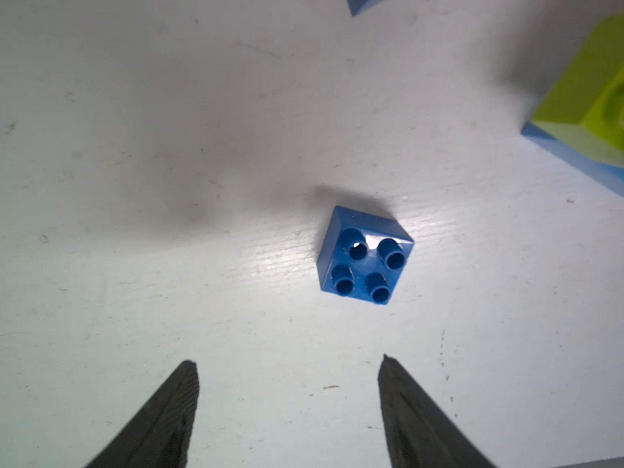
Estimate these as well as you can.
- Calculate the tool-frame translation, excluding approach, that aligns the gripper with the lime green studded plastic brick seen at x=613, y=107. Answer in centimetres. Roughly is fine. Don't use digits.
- right: nine centimetres, up: eight centimetres
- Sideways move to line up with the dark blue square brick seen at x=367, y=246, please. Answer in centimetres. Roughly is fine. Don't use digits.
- right: three centimetres
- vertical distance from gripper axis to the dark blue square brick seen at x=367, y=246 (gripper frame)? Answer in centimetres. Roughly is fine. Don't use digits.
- up: three centimetres
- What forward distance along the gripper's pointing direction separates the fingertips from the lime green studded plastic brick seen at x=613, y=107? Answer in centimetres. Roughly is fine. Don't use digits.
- two centimetres
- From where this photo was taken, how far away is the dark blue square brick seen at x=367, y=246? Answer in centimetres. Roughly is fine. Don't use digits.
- eleven centimetres
